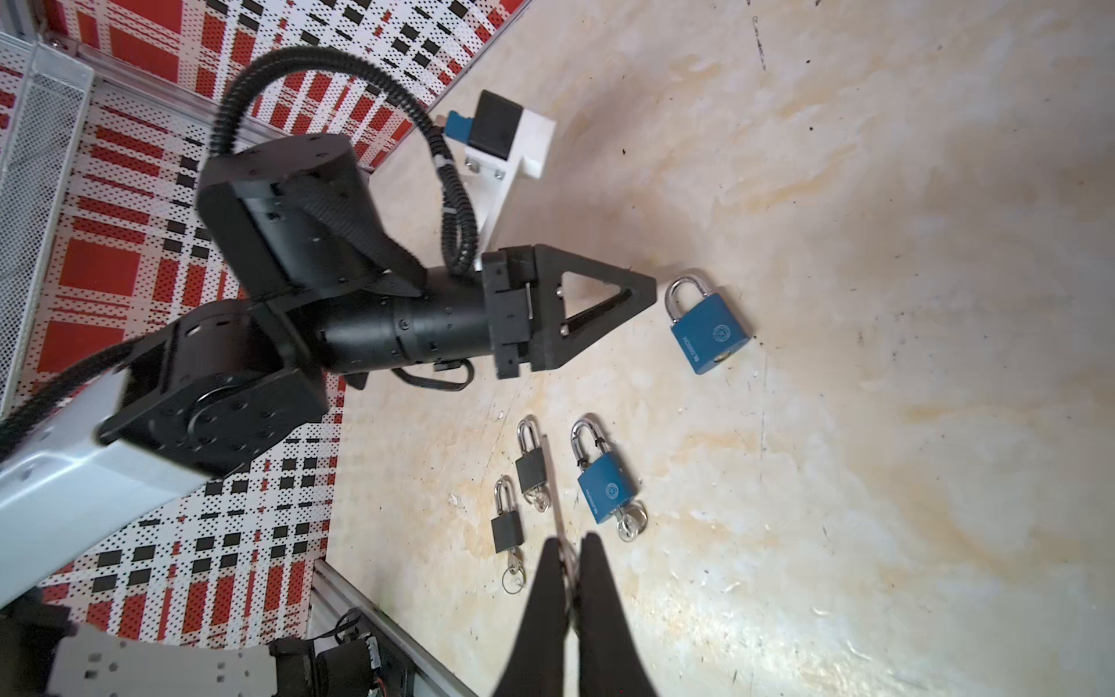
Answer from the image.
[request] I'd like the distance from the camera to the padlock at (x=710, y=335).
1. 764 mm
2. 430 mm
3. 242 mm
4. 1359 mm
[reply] 3
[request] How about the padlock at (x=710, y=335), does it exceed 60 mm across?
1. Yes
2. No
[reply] 2
